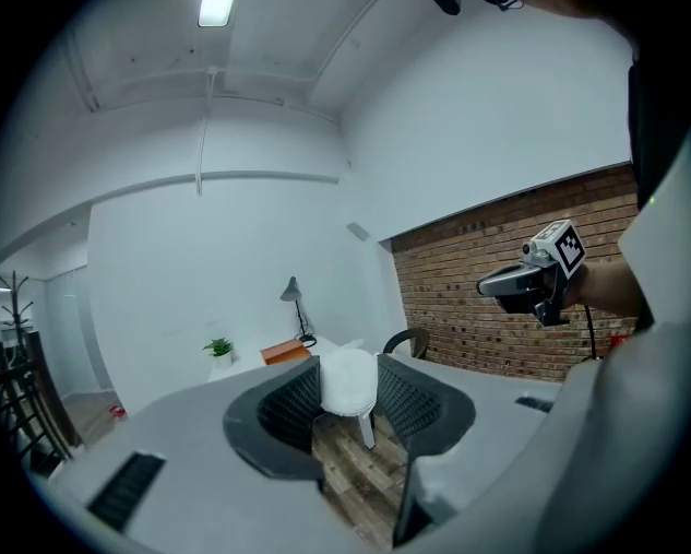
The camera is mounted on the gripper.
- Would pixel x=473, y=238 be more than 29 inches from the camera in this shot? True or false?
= True
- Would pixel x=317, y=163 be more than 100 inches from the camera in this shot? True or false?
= False
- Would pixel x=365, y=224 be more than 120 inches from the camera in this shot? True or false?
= False
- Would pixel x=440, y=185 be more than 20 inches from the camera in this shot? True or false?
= True
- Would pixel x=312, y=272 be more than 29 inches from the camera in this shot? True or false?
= True
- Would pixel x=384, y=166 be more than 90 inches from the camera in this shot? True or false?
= False
